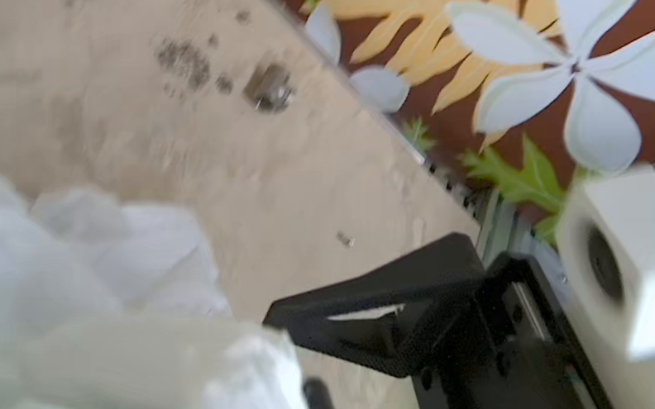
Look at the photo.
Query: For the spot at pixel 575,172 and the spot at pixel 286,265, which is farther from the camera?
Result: The spot at pixel 575,172 is farther.
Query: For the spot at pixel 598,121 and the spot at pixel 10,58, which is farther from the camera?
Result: The spot at pixel 598,121 is farther.
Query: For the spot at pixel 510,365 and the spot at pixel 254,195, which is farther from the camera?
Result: The spot at pixel 254,195 is farther.
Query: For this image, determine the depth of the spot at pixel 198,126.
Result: Roughly 50.5 cm from the viewpoint.
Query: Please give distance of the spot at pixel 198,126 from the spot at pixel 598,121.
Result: Around 43.5 cm, point to point.
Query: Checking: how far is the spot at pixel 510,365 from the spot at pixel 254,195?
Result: Just about 34.5 cm.
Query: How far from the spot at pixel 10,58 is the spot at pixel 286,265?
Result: Close to 28.1 cm.
